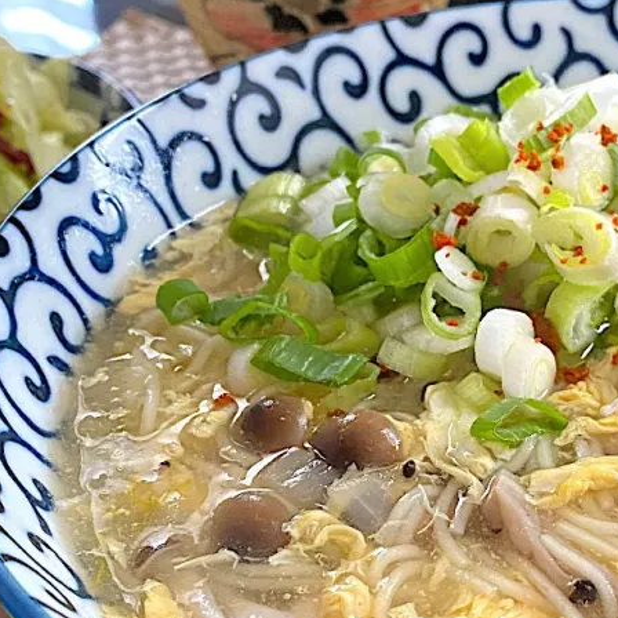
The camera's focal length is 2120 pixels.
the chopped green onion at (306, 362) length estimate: 2.1 cm
